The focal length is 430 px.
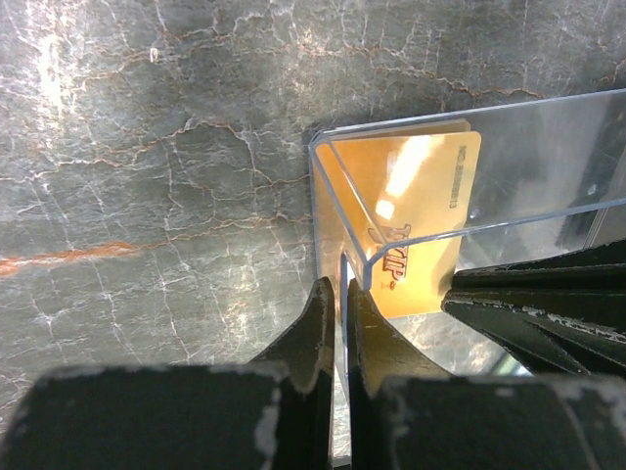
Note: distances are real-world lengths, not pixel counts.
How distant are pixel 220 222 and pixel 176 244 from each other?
0.017 meters

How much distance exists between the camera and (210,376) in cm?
3.4

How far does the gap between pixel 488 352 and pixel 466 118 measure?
16.8 cm

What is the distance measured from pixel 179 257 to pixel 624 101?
187 mm

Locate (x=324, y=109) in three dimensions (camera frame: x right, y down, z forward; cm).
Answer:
(0.4, -4.0, 13.4)

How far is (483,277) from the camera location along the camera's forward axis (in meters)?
0.161

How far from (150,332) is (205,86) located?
0.327ft

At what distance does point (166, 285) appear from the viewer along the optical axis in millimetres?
159

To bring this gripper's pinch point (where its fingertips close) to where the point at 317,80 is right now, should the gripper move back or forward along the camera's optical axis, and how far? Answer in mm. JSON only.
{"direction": "back", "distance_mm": 21}

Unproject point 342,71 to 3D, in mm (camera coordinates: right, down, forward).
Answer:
(9, -50, 129)

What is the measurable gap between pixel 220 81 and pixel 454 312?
0.396 ft

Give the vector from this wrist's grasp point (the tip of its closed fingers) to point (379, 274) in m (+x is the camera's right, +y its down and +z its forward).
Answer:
(0.016, -0.003, 0.022)

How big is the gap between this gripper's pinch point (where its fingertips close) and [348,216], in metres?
0.026

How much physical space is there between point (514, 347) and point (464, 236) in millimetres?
52

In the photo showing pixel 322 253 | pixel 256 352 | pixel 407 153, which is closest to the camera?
pixel 407 153

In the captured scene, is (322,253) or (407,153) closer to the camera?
(407,153)

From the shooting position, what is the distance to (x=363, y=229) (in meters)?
0.156

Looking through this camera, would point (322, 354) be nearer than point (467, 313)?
Yes

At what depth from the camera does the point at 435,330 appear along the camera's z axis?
22.6cm

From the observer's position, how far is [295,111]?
0.132 meters

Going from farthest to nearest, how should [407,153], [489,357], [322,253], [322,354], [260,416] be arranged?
1. [489,357]
2. [322,253]
3. [407,153]
4. [322,354]
5. [260,416]

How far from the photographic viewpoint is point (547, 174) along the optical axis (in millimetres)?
178

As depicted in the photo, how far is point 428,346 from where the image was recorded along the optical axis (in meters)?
0.233

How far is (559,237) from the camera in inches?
8.21

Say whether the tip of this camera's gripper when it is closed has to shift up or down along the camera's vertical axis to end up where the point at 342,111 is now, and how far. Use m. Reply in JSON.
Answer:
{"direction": "up", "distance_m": 0.059}

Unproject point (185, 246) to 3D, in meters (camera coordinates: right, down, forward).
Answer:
(-0.044, 0.004, 0.152)
